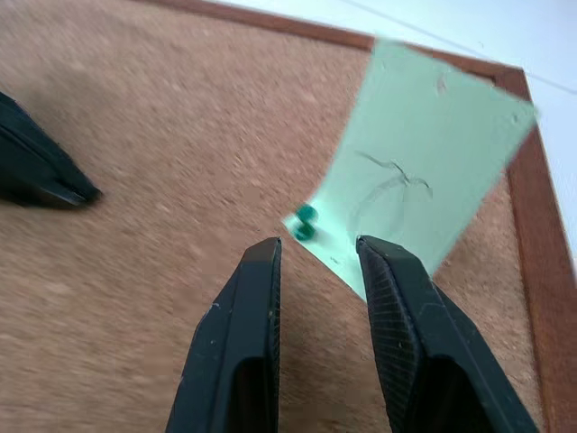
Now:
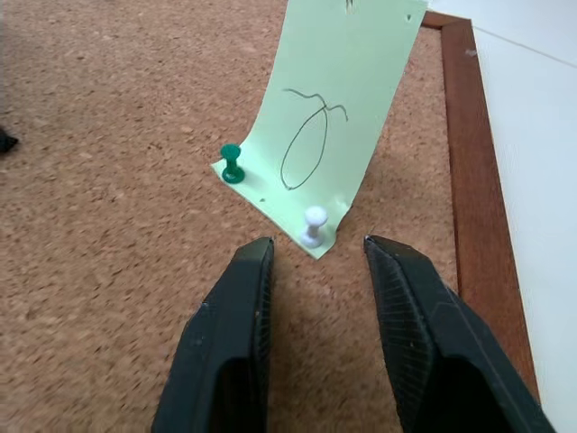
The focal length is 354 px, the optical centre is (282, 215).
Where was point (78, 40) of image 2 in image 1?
[151, 89]
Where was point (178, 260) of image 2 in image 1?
hidden
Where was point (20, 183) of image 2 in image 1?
[105, 235]
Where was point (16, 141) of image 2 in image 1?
[100, 192]
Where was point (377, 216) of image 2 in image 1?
[445, 280]
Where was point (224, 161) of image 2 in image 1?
[294, 217]
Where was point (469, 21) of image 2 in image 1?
[521, 71]
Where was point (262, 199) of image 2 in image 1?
[335, 260]
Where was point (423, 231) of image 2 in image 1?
[493, 298]
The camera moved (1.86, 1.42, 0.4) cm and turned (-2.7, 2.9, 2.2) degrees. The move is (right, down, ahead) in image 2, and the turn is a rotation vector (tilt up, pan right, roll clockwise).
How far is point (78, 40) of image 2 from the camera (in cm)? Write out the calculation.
Same point in image 1: (151, 89)
Lens distortion: small
Without the rotation = (151, 89) rotated by (2.7, -2.9, -2.2) degrees = (122, 73)
Parallax in x = 122 - 78 = 44 px
Pixels from centre = 122 - 282 = -160 px
Depth = (focal length * move right - pixels from centre * move ahead) / parallax = (354 * 1.86 - (-160) * 0.4) / 44 = (658.44 - (-64)) / 44 = 722.44 / 44 = 16.4 cm
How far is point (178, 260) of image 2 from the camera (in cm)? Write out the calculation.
Same point in image 1: hidden, so can't triangulate
Depth by eye ~ 10.3 cm
